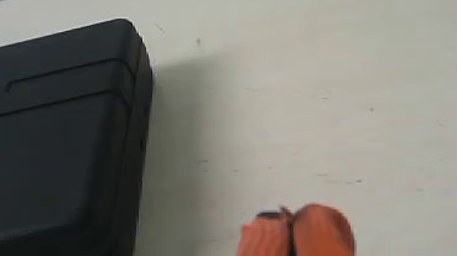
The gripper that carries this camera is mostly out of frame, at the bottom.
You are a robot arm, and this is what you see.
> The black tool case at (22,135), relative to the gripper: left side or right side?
left
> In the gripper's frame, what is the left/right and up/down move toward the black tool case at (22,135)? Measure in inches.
left: 6.3, down: 3.2
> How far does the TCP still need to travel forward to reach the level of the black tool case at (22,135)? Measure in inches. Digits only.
9.2
